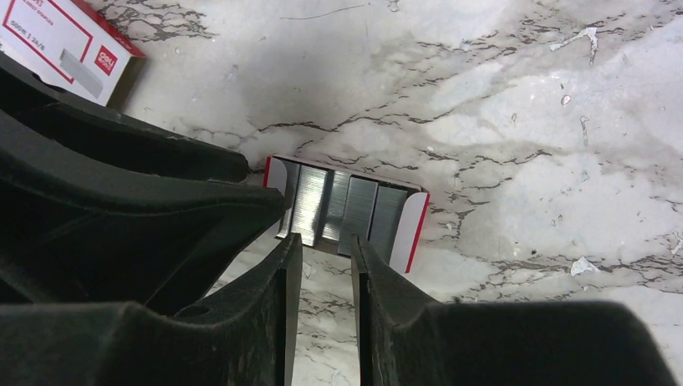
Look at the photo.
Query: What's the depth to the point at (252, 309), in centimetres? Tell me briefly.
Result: Along the camera's viewing axis, the point at (252, 309) is 7.3 cm out.
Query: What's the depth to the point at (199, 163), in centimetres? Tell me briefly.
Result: Along the camera's viewing axis, the point at (199, 163) is 14.6 cm out.
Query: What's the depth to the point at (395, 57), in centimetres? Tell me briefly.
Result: Along the camera's viewing axis, the point at (395, 57) is 14.6 cm out.
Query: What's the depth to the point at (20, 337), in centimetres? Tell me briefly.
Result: Along the camera's viewing axis, the point at (20, 337) is 3.2 cm out.
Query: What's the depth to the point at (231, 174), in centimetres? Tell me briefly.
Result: Along the camera's viewing axis, the point at (231, 174) is 16.2 cm out.
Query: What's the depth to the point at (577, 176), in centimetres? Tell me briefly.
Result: Along the camera's viewing axis, the point at (577, 176) is 14.2 cm out.
